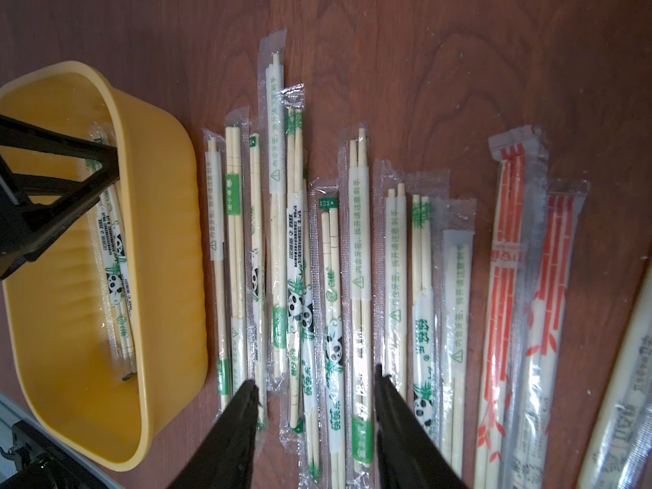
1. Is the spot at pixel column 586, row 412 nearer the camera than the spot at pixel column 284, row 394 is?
yes
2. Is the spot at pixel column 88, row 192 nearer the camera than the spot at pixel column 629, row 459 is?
no
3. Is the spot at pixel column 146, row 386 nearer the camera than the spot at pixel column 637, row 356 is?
no
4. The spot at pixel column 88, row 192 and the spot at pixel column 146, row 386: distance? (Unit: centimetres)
13 cm
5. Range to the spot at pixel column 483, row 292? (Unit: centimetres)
14 cm
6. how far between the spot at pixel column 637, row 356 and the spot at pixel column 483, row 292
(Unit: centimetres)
6 cm
